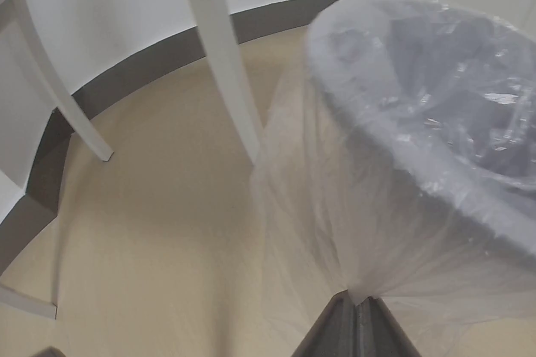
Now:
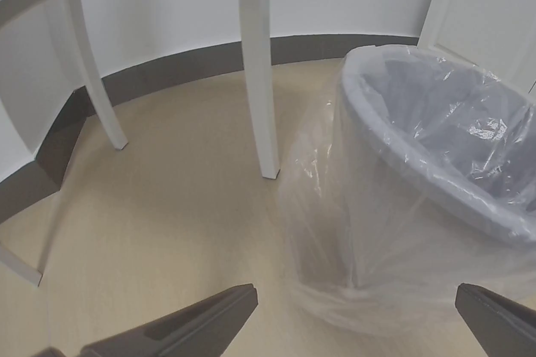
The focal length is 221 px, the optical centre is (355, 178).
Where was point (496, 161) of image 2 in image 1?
[520, 127]
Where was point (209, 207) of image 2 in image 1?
[203, 209]
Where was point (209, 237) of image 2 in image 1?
[207, 241]
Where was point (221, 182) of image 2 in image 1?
[211, 179]
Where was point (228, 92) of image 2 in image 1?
[208, 77]
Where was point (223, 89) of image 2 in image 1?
[203, 75]
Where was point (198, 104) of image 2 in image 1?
[178, 96]
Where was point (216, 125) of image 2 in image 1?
[200, 116]
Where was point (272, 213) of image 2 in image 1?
[269, 206]
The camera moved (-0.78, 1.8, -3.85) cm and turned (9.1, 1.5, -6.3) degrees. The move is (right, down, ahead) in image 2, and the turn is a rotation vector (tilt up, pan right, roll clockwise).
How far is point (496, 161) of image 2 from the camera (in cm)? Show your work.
Same point in image 1: (520, 127)
Lens distortion: too large to triangulate
Depth: about 22.3 cm
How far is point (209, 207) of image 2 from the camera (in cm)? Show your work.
Same point in image 1: (203, 209)
Lens distortion: too large to triangulate
Depth: about 30.7 cm
